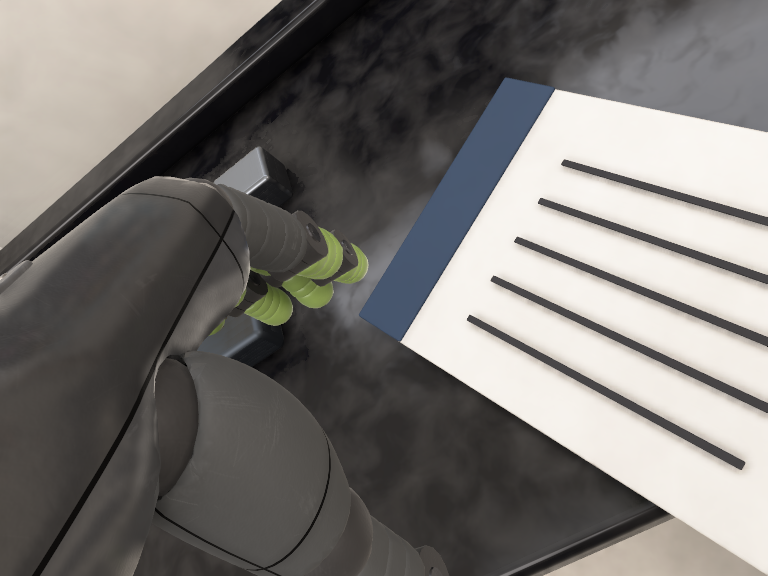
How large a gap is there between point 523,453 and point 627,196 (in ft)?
0.730

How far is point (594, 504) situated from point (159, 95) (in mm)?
2329

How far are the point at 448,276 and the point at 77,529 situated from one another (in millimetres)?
508

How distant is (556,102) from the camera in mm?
577

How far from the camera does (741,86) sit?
1.624ft

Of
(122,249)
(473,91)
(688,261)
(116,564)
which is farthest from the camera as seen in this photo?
(473,91)

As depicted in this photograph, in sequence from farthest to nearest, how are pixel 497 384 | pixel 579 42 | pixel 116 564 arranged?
1. pixel 579 42
2. pixel 497 384
3. pixel 116 564

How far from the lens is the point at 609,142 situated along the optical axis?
1.742 ft

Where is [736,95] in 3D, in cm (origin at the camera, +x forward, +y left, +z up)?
(49.4, -28.1, 15.3)

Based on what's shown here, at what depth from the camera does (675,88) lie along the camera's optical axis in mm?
525

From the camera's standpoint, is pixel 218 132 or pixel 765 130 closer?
pixel 765 130

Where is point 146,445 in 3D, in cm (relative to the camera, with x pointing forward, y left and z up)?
(8.4, 3.2, -2.1)

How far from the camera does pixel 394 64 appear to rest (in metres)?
0.734

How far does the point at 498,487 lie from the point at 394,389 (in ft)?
0.431

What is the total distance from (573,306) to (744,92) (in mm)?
217

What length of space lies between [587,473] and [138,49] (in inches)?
88.07

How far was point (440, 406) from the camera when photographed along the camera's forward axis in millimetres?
533

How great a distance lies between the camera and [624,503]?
1.407 ft

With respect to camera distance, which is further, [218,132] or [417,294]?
[218,132]

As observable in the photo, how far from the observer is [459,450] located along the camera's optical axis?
0.509 meters

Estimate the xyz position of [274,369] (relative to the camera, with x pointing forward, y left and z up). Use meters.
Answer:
(0.654, 0.115, -0.086)

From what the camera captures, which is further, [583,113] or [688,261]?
[583,113]

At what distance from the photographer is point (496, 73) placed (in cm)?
64.1
